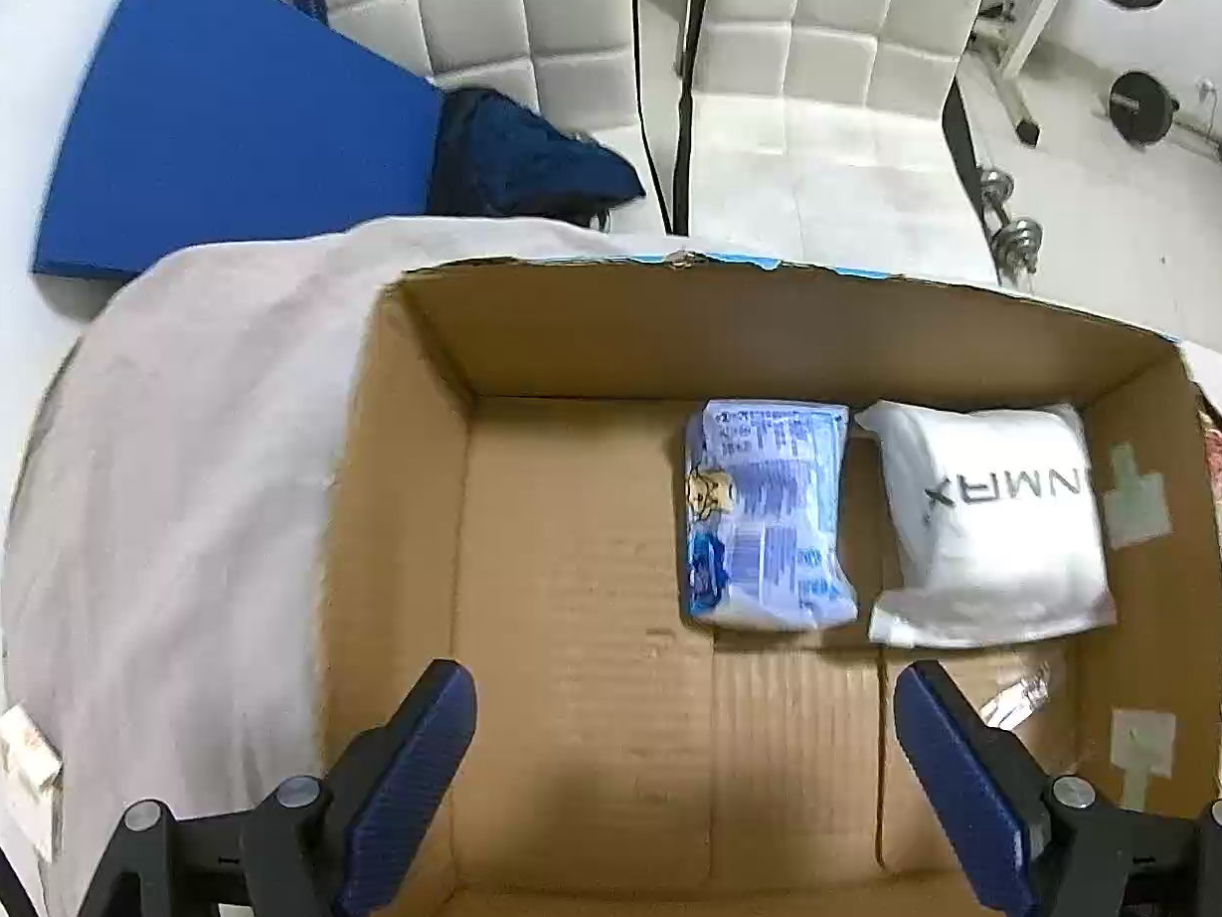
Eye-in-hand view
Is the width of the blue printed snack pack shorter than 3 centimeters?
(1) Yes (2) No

(2) No

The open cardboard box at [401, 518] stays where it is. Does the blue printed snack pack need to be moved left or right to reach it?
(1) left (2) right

(1) left

